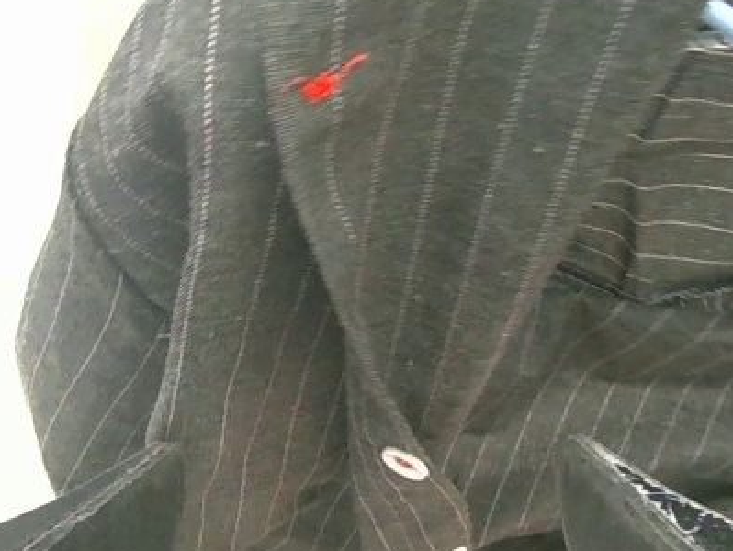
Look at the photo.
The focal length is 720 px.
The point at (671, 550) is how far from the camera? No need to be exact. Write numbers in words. eight centimetres
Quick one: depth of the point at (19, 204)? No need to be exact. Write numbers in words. sixty centimetres
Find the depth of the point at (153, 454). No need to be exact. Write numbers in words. thirteen centimetres
